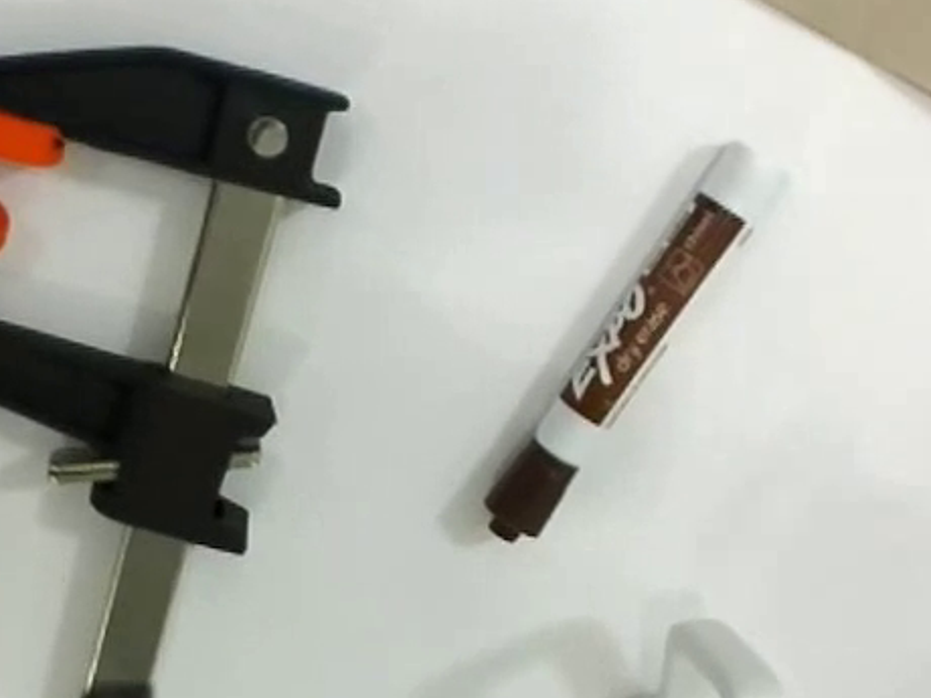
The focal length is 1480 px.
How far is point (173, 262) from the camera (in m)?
0.386
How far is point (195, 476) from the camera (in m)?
0.387
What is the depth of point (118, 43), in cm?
36.4
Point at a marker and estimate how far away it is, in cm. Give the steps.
Location: (739, 185)
Endpoints: (493, 533), (756, 159)
Size in the image = sqrt((756 - 493)**2 + (533 - 159)**2) = 457 px
Real size ~ 11.8 cm
Distance = focal length * real size / size in the image = 1480 * 11.8 / 457 = 38.2 cm
